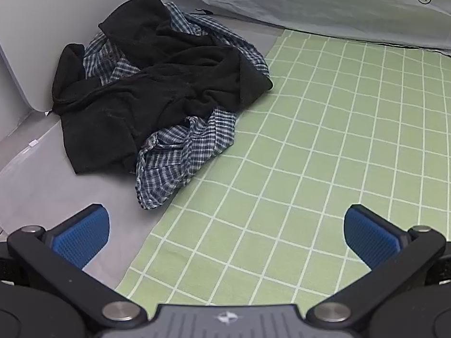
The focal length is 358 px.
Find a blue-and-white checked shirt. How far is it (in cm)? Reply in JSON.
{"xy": [179, 157], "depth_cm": 44.9}
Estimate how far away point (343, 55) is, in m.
0.619
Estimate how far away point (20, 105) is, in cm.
55.1
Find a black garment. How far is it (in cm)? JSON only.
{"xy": [149, 81], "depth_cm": 51.9}
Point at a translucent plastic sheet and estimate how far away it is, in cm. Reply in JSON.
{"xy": [25, 181], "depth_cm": 45.0}
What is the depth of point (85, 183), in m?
0.444
